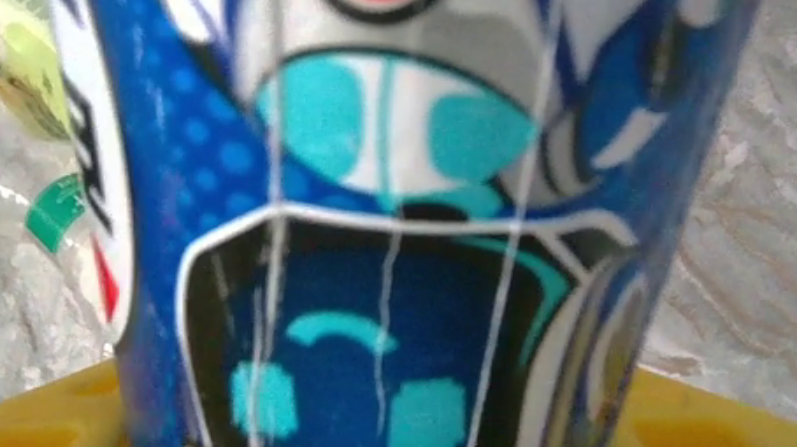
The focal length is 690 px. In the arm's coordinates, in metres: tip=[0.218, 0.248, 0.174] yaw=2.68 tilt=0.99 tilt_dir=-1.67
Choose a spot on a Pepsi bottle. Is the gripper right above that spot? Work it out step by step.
Pepsi bottle: pixel (397, 56)
Where the gripper would land: (354, 386)
Offset right in the image ≈ 0.031 m
Offset up in the image ≈ 0.014 m
Image right, in the arm's axes = (cos(yaw), sin(yaw)) = (cos(2.68), sin(2.68)) = (-0.895, 0.445)
Image up, in the arm's axes = (-sin(yaw), cos(yaw)) = (-0.445, -0.895)
Move = offset right · image right + offset up · image up = 0.031 · (-0.895, 0.445) + 0.014 · (-0.445, -0.895) = (-0.034, 0.001) m
Target = tip + move = (0.218, 0.248) + (-0.034, 0.001) = (0.184, 0.249) m
Distance to move = √((-0.034)² + 0.001²) = 0.034 m
Lined up (within 0.02 m)? 0.034 ≥ 0.02, so no
